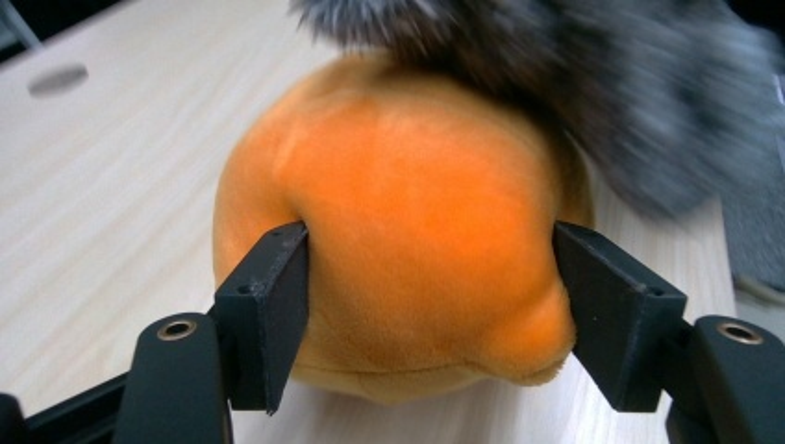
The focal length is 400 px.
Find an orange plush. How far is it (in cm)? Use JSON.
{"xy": [426, 180], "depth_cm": 8.1}
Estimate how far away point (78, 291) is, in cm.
20.7
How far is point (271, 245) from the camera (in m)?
0.083
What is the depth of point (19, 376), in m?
0.179
